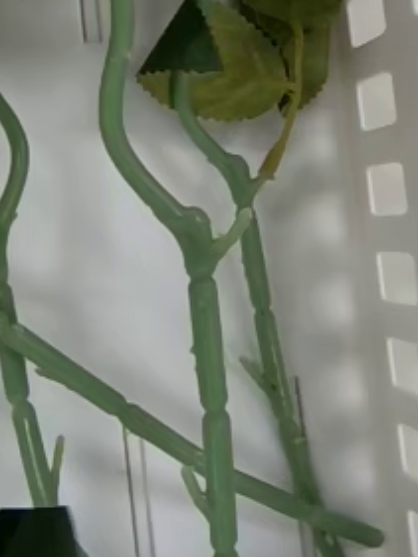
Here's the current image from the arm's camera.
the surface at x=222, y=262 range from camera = 236 millimetres
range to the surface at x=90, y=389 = 229 millimetres
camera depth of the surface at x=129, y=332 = 231 millimetres
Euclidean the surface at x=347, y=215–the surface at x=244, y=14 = 69 millimetres
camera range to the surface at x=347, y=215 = 239 millimetres
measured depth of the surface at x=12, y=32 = 219 millimetres
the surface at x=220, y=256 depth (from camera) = 231 millimetres
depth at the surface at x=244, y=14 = 226 millimetres
